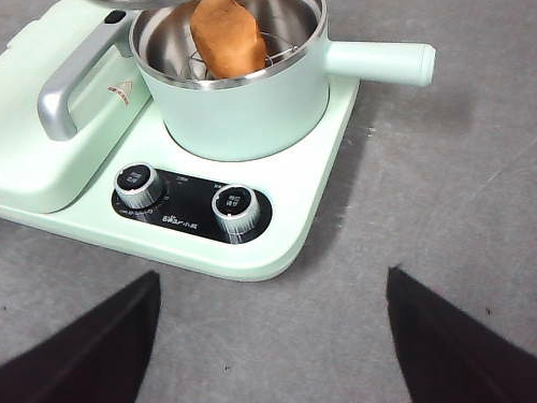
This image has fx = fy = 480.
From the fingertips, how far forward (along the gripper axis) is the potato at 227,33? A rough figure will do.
About 11 in along the axis.
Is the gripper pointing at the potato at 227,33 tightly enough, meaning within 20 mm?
nope
